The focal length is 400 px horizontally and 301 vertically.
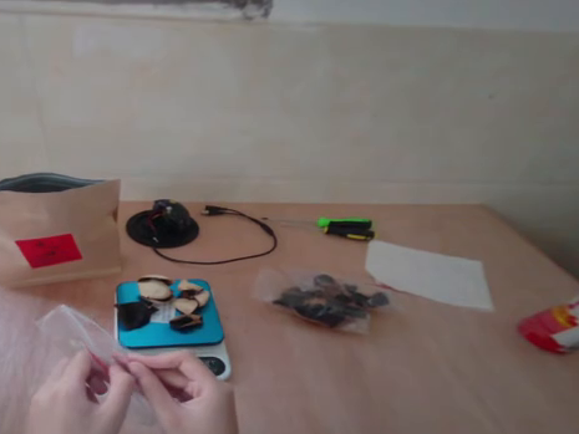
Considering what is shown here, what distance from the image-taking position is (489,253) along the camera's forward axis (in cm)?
79.5

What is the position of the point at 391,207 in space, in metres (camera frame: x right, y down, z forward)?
(0.176, -0.020, 0.857)

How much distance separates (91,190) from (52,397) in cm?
27.1

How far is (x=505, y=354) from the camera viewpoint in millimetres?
605

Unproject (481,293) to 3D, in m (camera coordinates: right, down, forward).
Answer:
(0.270, 0.157, 0.709)

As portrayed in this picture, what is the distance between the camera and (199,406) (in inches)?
10.13

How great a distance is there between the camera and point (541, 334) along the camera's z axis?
611 millimetres

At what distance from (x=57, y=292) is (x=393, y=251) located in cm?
53.9

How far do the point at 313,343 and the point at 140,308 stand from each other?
0.230 meters

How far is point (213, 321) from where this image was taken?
0.473 metres

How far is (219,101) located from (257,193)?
0.782ft

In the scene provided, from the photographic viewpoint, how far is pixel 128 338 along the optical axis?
0.423m

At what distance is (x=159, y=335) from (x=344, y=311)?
24.0cm

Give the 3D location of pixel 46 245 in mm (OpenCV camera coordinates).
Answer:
(-275, 41, 402)

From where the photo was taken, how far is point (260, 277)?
0.600 m

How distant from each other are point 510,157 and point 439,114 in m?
0.197

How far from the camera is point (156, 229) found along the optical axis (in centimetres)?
63.0

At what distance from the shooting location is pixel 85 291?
50.0cm
